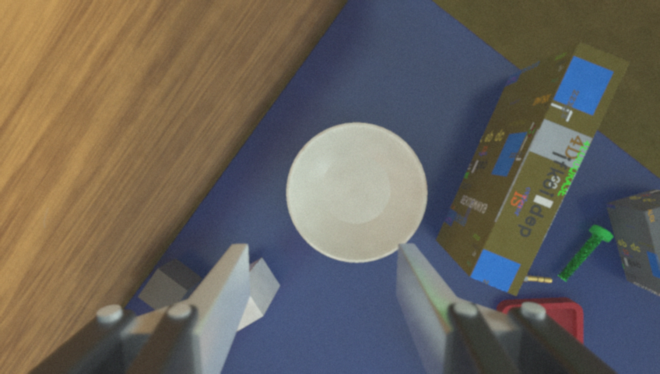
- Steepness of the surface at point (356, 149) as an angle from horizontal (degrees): 33°
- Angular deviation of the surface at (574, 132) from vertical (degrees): 90°
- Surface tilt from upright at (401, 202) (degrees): 51°
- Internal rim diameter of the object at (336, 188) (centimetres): 15.2 centimetres
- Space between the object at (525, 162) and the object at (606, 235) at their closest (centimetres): 10.3 centimetres
